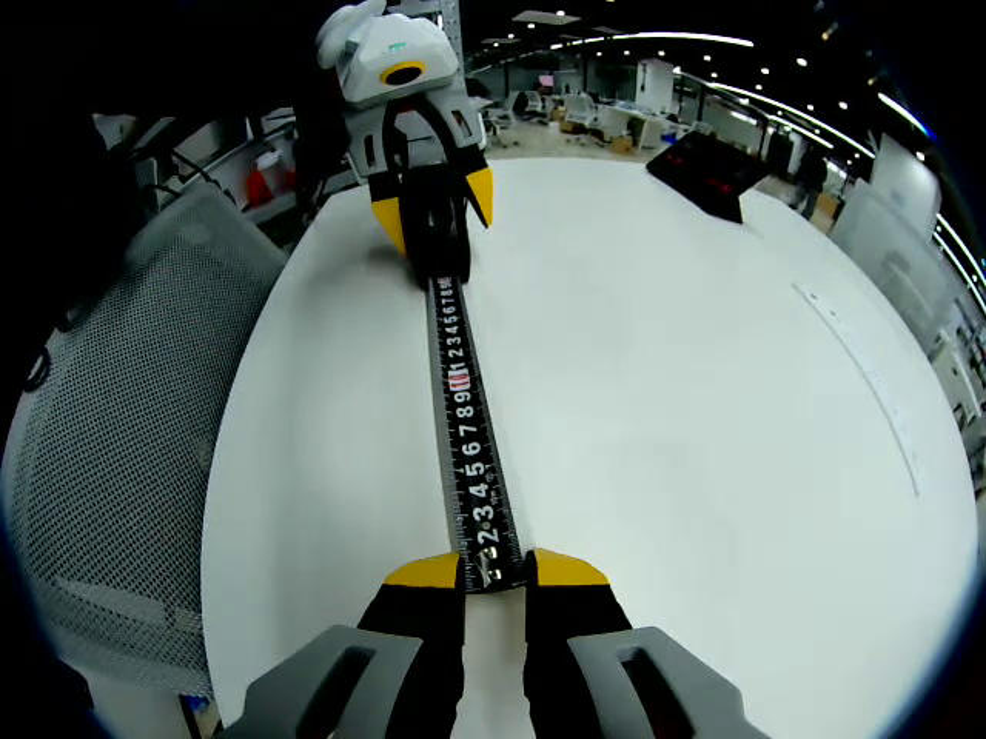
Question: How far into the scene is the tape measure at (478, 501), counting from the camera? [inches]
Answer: It's 5.1 in away.

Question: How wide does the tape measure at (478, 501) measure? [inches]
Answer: Somewhere near 1.0 in.

